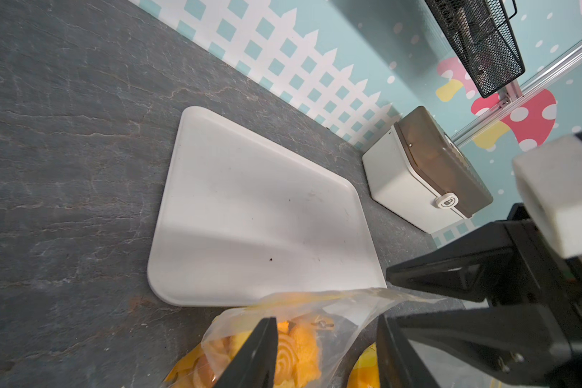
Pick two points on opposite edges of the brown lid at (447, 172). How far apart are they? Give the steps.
Real size ~ 33.2 cm
Endpoints: (402, 118), (478, 210)
Size in the image = sqrt((478 - 402)**2 + (210 - 118)**2) = 119 px
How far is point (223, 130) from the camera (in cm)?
38.3
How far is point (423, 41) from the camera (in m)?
0.609
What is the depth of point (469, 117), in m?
0.846
